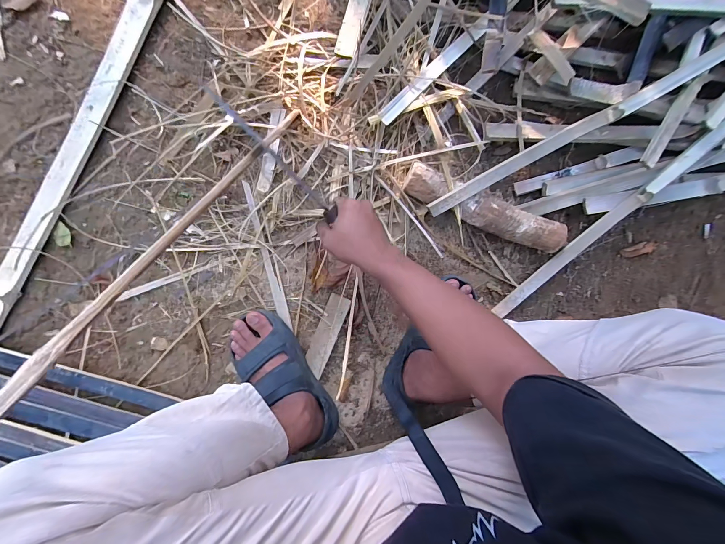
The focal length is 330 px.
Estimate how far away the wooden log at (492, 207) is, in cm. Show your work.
Opposite edges: (405, 177), (565, 245)
True span ≈ 33.1 cm
Span in pixels = sqrt((565 - 405)^2 + (245 - 177)^2) = 174 px
Depth = focal length * true span / span in pixels = 330 * 33.1 / 174 = 62.8 cm
